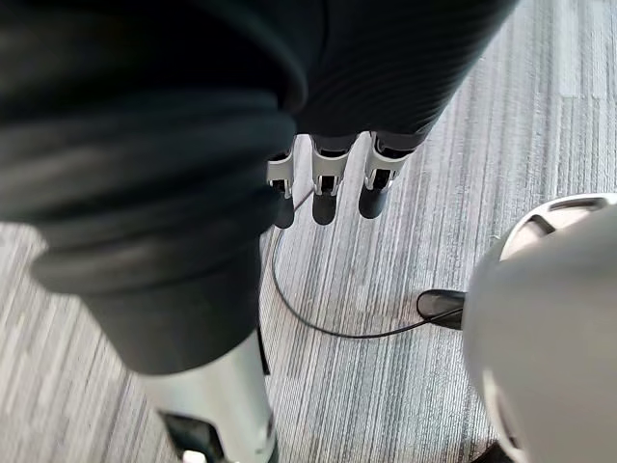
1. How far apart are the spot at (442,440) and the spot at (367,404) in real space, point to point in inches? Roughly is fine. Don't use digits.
Five inches
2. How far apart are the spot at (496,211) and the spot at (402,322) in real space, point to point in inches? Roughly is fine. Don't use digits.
Ten inches
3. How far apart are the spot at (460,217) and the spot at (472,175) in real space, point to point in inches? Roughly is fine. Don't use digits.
Three inches
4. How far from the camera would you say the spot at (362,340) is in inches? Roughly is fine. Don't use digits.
Twenty-two inches
